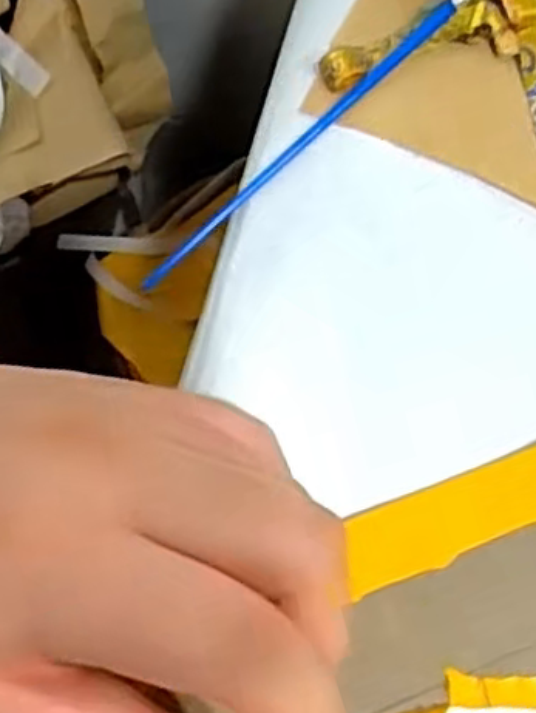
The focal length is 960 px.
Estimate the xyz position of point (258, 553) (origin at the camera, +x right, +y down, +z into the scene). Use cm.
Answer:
(-0.2, 3.9, 18.8)

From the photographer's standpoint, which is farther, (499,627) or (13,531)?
(499,627)

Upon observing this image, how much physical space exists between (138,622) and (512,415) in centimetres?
13.4

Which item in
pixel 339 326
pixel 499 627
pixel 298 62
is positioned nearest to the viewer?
pixel 499 627

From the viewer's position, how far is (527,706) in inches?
9.40

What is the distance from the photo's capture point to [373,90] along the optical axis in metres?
0.30

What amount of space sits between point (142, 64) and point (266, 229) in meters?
0.51

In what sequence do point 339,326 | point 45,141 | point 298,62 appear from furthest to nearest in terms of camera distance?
point 45,141 > point 298,62 > point 339,326

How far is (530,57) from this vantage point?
0.988 ft

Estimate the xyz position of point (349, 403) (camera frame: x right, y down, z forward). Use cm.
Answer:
(2.3, 1.4, 27.2)

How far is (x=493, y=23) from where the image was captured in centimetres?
30.2

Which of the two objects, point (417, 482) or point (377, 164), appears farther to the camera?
point (377, 164)

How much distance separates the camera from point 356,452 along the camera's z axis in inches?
10.44

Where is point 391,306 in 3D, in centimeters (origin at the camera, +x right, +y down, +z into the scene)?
(3.7, -1.5, 28.1)

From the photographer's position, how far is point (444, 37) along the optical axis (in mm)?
304

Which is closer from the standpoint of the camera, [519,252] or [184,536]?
[184,536]

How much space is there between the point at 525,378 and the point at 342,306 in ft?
0.19

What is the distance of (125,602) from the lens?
0.17 m

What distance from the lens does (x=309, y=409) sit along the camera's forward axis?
0.891ft

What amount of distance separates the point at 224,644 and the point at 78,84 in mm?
587

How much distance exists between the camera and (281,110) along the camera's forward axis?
0.30 metres

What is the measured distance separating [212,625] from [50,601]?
3.0 cm

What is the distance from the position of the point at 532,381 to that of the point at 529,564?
0.173 ft
